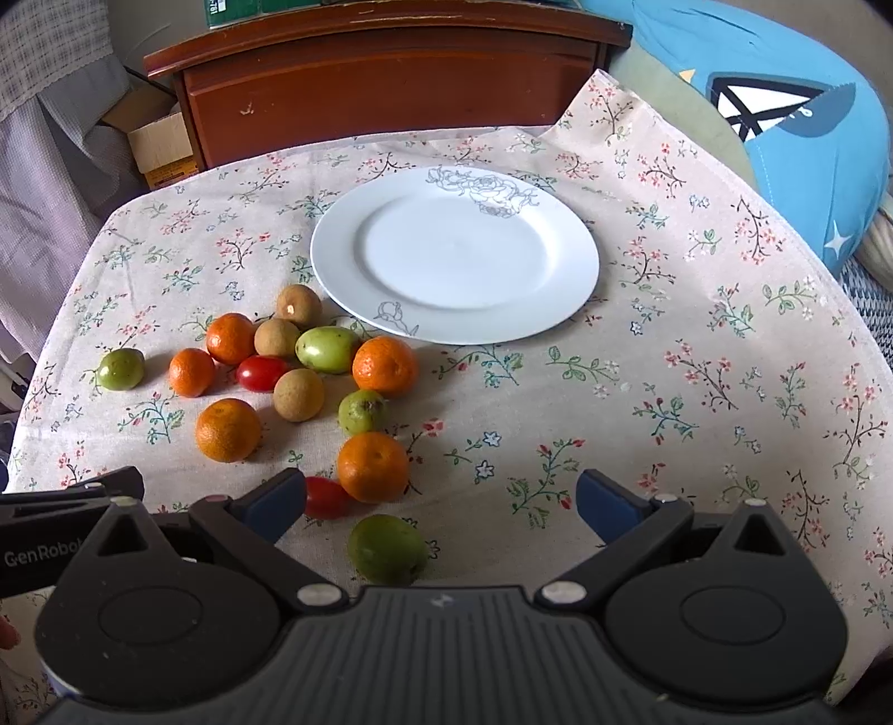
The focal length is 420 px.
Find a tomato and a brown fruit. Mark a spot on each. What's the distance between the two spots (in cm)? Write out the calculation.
Tomato: at (327, 498), depth ~ 17.2 cm
Brown fruit: at (299, 305), depth ~ 22.9 cm
Offset in the image plane ~ 9.9 cm
Depth offset = 22.9 - 17.2 = 5.7 cm
Straight-line distance = sqrt(offset in the image plane**2 + depth offset**2) = sqrt(9.9**2 + 5.7**2) = 11.4 cm
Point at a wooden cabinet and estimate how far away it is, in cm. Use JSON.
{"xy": [391, 84], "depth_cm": 33.5}
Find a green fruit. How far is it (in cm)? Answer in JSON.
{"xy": [387, 548], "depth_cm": 15.0}
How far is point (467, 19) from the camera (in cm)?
27.5
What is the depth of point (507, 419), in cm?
21.2
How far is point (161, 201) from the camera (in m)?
0.34
